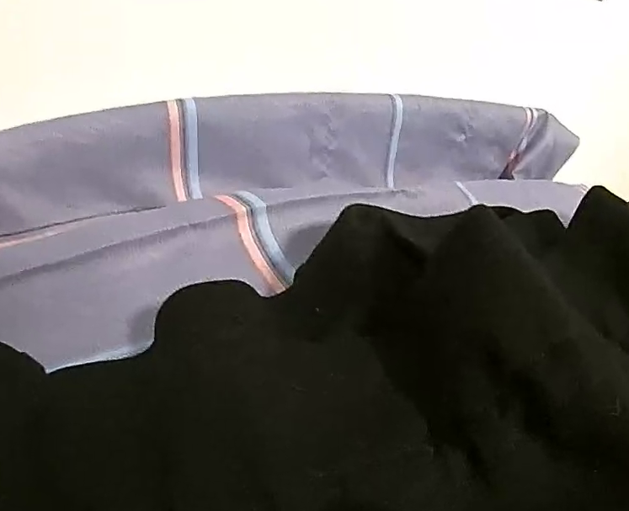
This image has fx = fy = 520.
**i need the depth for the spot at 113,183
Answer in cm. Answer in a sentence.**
It's 31.3 centimeters away.

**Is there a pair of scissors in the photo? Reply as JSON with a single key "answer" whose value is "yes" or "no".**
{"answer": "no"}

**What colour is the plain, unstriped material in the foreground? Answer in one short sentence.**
The plain material in the foreground is black.

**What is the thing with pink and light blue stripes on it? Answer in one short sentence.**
It is a folded piece of purplish-grey fabric.

